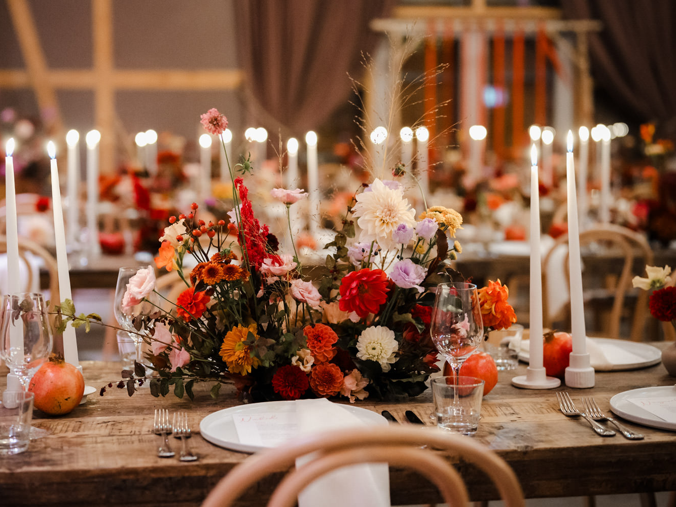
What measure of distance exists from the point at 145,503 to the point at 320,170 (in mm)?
4789

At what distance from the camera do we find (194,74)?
18.8 feet

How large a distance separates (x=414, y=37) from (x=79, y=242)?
7.14 feet

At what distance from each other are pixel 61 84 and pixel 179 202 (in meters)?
2.76

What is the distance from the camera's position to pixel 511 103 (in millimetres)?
6132

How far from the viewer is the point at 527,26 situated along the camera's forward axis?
606 cm

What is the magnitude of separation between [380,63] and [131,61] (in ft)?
6.16

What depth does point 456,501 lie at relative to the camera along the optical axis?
0.73m

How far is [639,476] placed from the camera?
107 centimetres

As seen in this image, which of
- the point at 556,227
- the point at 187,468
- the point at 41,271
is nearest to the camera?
the point at 187,468

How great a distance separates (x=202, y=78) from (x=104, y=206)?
186 centimetres

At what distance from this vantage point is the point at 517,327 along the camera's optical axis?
5.28ft

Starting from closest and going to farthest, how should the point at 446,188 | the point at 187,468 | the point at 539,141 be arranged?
1. the point at 187,468
2. the point at 446,188
3. the point at 539,141

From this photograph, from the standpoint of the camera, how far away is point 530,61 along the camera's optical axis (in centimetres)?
616

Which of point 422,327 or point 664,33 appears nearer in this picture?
point 422,327

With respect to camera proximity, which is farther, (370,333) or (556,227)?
(556,227)

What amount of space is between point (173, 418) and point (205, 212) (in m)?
2.43

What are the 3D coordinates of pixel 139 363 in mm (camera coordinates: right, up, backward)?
(-326, -180, -1254)

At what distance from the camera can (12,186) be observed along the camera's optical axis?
1.26 m

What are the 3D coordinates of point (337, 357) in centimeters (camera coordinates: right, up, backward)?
(0, -17, -129)

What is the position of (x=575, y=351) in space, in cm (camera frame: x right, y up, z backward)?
(43, -18, -139)

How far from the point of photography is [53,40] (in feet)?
18.3

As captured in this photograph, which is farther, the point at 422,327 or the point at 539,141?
the point at 539,141
